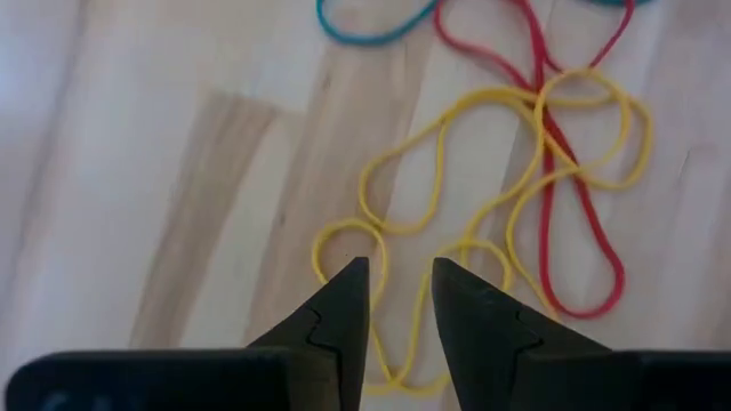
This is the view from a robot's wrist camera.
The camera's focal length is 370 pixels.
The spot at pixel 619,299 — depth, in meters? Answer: roughly 0.155 m
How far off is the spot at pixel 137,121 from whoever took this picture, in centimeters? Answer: roughly 15.2 cm
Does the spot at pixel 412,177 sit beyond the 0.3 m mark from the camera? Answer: no
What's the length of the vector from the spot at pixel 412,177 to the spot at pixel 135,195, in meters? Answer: roughly 0.115 m
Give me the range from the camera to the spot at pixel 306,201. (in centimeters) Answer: roughly 15.3 cm
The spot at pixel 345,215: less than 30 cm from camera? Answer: yes
